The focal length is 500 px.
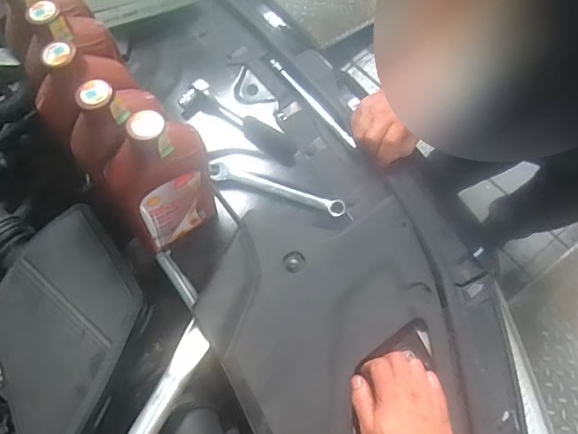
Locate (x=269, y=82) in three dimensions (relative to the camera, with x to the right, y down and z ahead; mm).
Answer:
(-32, -217, 804)

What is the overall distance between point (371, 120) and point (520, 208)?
0.76 m

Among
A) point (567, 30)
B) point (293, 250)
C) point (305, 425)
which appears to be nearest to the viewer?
point (305, 425)

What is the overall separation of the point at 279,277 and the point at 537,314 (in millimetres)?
1012

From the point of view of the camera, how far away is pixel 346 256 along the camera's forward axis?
26.87 inches

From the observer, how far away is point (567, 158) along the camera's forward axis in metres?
0.91

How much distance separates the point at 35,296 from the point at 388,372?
1.525 ft

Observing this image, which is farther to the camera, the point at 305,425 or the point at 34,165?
the point at 34,165

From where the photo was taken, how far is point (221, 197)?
0.72m

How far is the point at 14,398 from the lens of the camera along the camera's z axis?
61.2 centimetres

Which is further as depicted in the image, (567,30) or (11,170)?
(11,170)

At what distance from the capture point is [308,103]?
78.6cm

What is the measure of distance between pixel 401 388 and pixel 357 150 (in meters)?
0.34

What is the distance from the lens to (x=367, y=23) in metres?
1.85

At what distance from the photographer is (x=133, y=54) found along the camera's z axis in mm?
831

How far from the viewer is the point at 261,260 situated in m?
0.67

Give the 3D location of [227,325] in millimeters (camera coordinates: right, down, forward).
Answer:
(-77, 137, 632)

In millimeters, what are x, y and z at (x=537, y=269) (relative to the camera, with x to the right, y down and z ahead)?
(764, 161, 1540)

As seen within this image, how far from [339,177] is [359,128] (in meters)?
0.08

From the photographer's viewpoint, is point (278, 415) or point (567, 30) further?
point (567, 30)

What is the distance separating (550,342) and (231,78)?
3.622 feet

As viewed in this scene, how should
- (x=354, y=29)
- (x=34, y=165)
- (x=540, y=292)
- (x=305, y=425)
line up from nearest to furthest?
(x=305, y=425)
(x=34, y=165)
(x=540, y=292)
(x=354, y=29)

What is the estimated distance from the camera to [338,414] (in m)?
0.60
